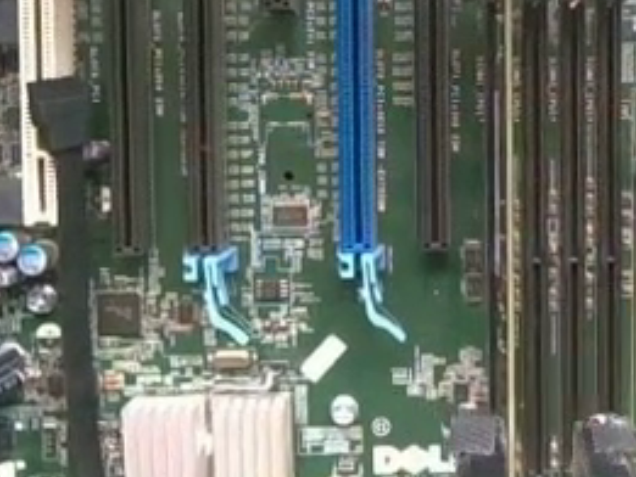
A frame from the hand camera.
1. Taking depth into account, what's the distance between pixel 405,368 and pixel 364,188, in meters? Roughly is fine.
0.05
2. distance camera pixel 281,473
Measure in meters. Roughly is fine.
0.27
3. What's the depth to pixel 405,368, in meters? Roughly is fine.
0.27
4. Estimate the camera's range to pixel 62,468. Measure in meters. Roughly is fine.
0.29
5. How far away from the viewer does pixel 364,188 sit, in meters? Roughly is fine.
0.26
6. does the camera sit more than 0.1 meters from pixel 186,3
yes
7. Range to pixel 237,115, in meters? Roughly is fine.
0.27
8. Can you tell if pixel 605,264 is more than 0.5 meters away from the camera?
no
